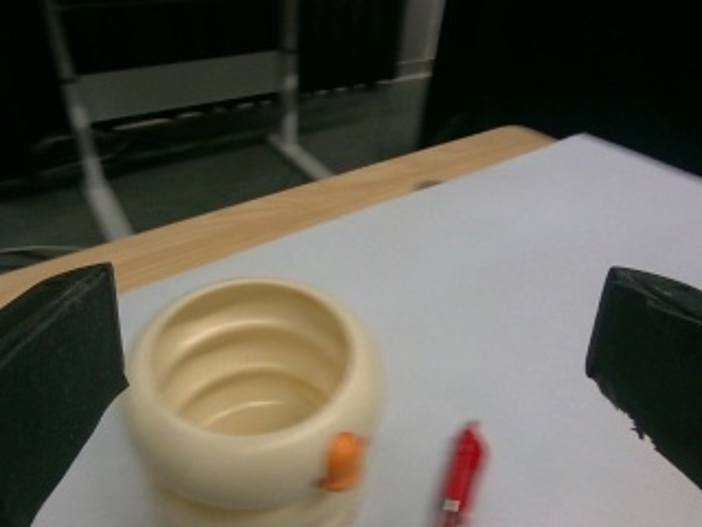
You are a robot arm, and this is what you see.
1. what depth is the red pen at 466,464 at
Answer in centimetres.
~24.4 centimetres
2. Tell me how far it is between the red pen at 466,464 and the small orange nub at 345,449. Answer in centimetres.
~11.6 centimetres
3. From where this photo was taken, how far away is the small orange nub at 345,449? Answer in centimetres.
~16.0 centimetres
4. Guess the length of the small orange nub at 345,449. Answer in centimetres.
~2.0 centimetres
